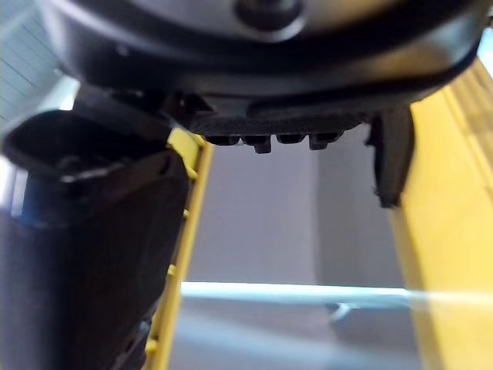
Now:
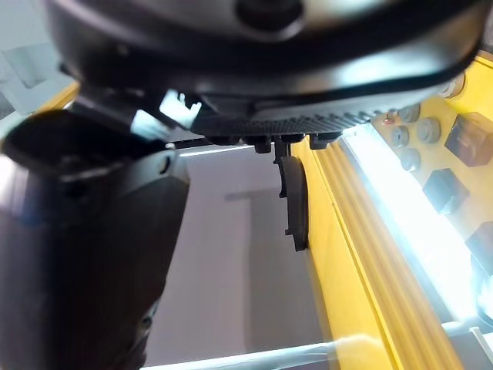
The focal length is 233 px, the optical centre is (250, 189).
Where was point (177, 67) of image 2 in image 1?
on the gripper
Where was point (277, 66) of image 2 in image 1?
on the gripper
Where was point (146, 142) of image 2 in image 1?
on the gripper
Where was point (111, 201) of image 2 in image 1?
on the gripper
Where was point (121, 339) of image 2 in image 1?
on the gripper
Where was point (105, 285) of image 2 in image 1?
on the gripper
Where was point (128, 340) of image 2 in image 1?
on the gripper
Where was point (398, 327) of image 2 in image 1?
out of view
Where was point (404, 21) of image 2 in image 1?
on the gripper
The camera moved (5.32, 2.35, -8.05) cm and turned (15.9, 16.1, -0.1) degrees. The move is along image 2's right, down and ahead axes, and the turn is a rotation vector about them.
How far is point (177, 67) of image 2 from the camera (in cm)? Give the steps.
In image 1: it moves with the camera, so can't triangulate
Depth by eye ≈ 4.8 cm
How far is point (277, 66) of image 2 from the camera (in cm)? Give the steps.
In image 1: it moves with the camera, so can't triangulate
Depth by eye ≈ 4.7 cm
